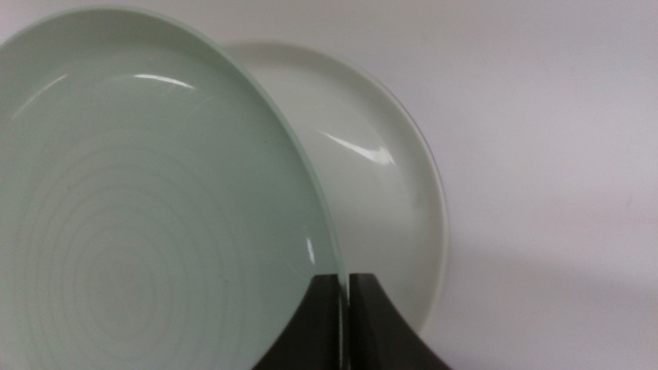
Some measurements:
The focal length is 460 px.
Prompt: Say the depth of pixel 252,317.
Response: 17.4 cm

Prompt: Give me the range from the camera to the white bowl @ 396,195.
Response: 21.8 cm

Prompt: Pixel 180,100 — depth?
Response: 18.0 cm

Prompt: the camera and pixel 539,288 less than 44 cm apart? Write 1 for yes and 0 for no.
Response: 1

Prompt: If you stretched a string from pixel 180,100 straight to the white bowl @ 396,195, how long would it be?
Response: 10.5 cm

